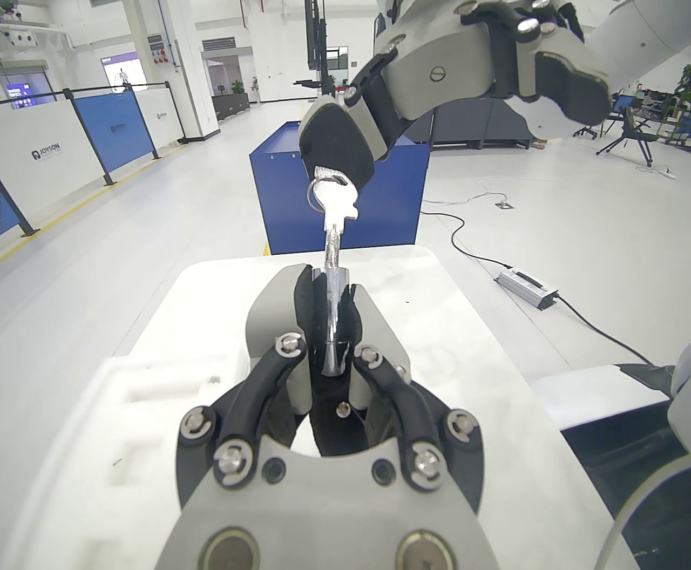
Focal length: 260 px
Depth estimate for the silver lock cylinder at (331,323), please. Roughly is fine. Answer: 0.1 m
Estimate how far the blue cabinet at (390,216) lies from pixel (602,460) in the physical scene. Roughly is fine. Answer: 0.7 m
quick check: pixel (533,252) or pixel (602,460) closer to cam? Answer: pixel (602,460)
Please estimate how far pixel (493,119) lies from the silver lock cylinder at (331,323). Roughly is fine. Answer: 4.7 m
Between pixel (130,506) and the blue cabinet at (390,216), which is nearer the lens? Answer: pixel (130,506)
Find the distance between pixel (183,262) and the camera. Roughly is fine. Answer: 1.8 m
Now determine: pixel (493,119) or pixel (583,239), which is farther from the camera? Answer: pixel (493,119)
Give me the depth of pixel (221,173). Roughly is fine. Answer: 3.5 m
